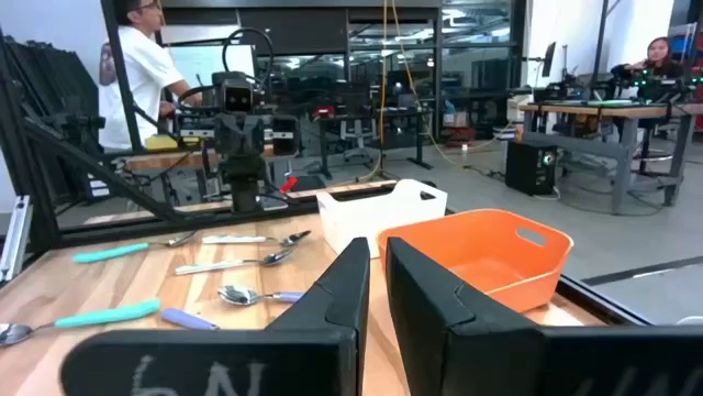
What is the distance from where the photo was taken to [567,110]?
10.248 ft

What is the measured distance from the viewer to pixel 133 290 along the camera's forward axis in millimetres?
492

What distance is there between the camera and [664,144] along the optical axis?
11.093ft

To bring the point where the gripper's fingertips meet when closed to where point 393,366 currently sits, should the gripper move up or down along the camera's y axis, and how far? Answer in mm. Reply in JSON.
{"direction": "down", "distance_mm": 144}

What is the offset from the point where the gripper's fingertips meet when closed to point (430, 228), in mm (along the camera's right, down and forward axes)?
(94, 25, 366)

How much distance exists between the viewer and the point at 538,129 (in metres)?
3.910

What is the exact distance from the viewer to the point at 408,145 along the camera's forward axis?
5072mm

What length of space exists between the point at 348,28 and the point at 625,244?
369.6 centimetres

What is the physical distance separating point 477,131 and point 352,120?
2074 millimetres

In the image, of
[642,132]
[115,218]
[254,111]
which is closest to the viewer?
[254,111]

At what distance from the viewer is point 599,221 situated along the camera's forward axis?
8.949ft

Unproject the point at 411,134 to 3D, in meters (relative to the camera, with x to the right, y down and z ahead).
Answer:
(0.844, -0.861, 5.041)

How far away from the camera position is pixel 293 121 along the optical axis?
1.949 feet

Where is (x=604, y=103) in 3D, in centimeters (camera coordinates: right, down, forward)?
(207.5, -75.1, 289.5)

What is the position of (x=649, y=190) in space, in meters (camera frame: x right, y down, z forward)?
(2.577, -0.042, 3.049)

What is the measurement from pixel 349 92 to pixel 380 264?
393.9cm

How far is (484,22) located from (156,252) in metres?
5.558

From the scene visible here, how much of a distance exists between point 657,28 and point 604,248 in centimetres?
249.1

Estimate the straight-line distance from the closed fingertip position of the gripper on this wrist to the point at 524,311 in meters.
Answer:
0.361

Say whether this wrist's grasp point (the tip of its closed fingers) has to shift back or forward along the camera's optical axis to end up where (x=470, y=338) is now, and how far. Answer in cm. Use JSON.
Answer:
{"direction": "back", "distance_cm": 5.4}

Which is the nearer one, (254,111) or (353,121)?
(254,111)

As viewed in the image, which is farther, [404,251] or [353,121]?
[353,121]

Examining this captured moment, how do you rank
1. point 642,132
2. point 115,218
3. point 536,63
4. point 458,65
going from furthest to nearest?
point 458,65 → point 536,63 → point 642,132 → point 115,218

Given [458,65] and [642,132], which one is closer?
[642,132]

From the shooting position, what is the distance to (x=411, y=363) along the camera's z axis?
8.1 centimetres

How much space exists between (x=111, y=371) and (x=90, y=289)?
59.5cm

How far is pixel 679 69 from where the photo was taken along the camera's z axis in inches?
105.76
